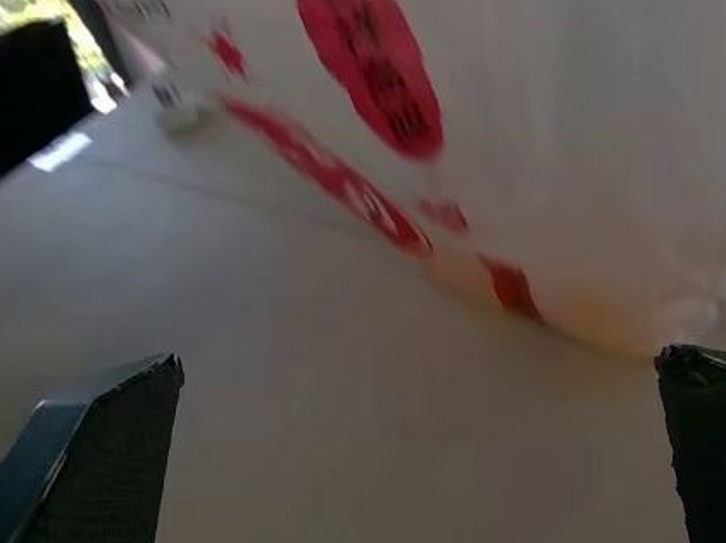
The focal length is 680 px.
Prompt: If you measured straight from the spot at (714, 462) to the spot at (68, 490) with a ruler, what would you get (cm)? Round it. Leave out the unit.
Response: 7

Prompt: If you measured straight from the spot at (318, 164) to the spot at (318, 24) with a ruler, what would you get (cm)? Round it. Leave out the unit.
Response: 8

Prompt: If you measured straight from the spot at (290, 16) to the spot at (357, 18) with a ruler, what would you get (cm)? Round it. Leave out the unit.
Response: 2

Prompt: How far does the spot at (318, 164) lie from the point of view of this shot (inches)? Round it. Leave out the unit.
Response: 10

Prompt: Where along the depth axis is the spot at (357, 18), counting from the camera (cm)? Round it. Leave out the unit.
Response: 17

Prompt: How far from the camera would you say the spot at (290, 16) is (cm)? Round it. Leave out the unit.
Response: 19

